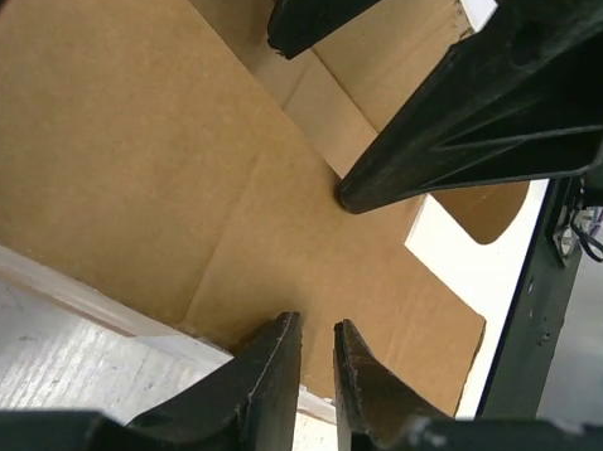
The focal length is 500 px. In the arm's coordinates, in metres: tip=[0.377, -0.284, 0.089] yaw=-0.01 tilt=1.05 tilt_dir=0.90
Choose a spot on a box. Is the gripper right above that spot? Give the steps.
Box: pixel (116, 170)
Spot straight below the gripper: (297, 324)
Offset right in the image ≈ -0.054 m
Offset up in the image ≈ 0.043 m
Image right, in the arm's axes = (cos(yaw), sin(yaw)) = (cos(-0.01), sin(-0.01)) = (1.000, -0.010)
Image up, in the arm's axes = (-sin(yaw), cos(yaw)) = (0.010, 1.000)
Move = offset right × image right + offset up × image up = -0.054 × (1.000, -0.010) + 0.043 × (0.010, 1.000) = (-0.054, 0.044) m
Target = tip + move = (0.377, -0.284) + (-0.054, 0.044) = (0.323, -0.240) m
Distance to move = √((-0.054)² + 0.044²) = 0.070 m
Lined up (within 0.02 m)? 0.070 ≥ 0.02, so no
